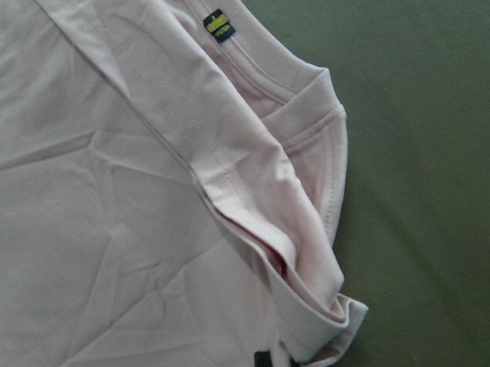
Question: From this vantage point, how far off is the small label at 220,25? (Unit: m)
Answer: 0.193 m

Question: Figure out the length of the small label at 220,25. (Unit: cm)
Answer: 1.7 cm

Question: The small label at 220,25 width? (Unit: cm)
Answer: 1.2 cm

